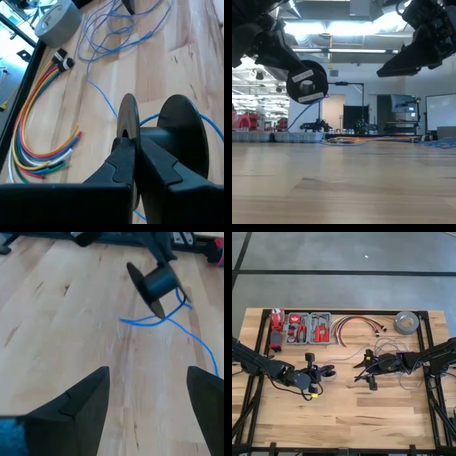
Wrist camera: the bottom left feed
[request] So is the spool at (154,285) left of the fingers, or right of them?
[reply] Right.
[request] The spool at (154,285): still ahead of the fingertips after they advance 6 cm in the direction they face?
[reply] Yes.
